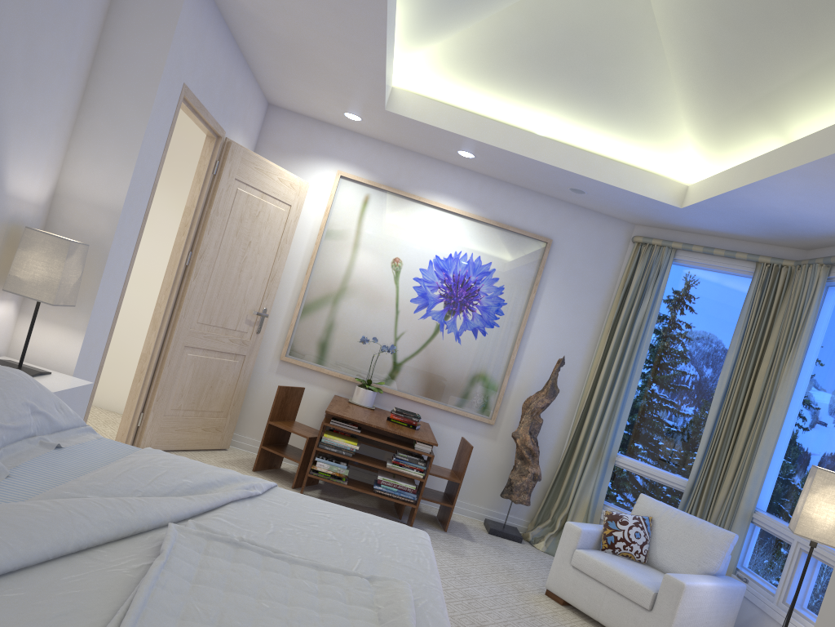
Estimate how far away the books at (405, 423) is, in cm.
496.7
